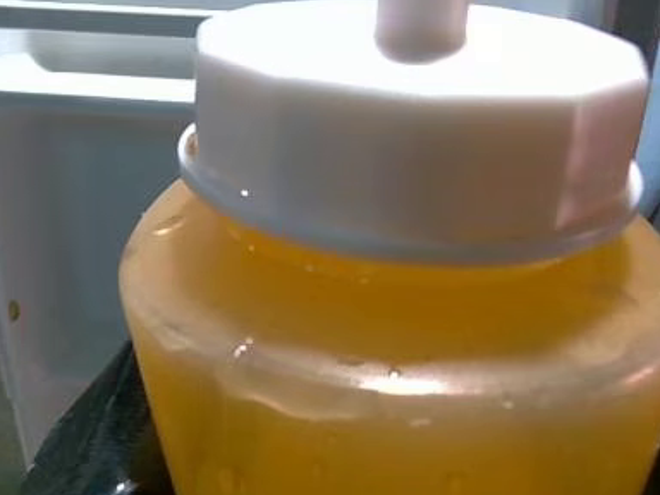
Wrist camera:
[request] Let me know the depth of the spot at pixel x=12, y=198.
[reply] 0.433 metres
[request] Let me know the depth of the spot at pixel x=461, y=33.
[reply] 0.062 metres
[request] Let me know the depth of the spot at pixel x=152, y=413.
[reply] 0.061 metres
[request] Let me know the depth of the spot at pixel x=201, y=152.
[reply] 0.064 metres
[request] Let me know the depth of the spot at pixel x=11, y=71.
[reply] 0.390 metres
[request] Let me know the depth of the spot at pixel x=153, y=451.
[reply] 0.060 metres
